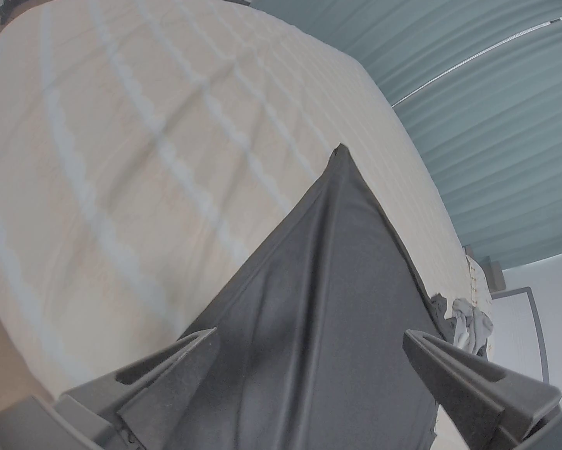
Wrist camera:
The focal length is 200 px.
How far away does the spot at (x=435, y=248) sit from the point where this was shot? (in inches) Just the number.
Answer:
21.4
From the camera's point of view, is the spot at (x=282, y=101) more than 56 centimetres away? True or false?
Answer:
false
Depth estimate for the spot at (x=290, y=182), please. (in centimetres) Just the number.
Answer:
23.3
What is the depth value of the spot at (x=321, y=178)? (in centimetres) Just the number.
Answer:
26.6
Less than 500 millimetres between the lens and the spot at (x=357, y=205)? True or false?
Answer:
true
